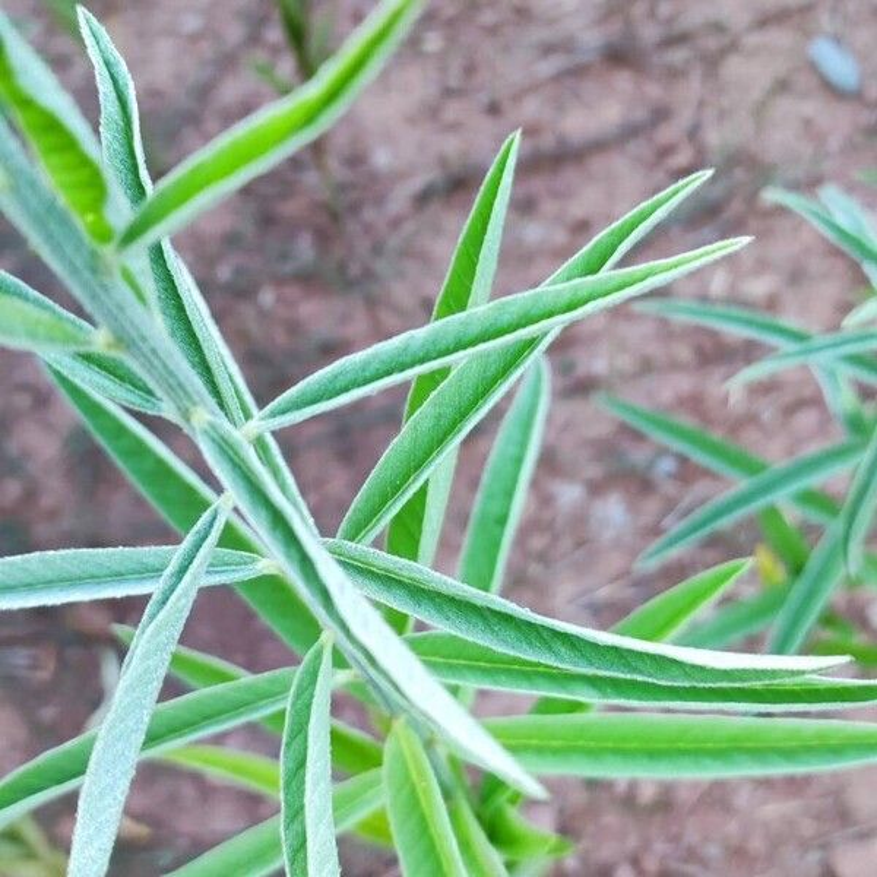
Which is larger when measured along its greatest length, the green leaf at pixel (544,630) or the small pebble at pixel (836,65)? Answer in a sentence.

That's the green leaf.

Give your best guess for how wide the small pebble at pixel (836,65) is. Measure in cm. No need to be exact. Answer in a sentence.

It measures about 1 centimeter.

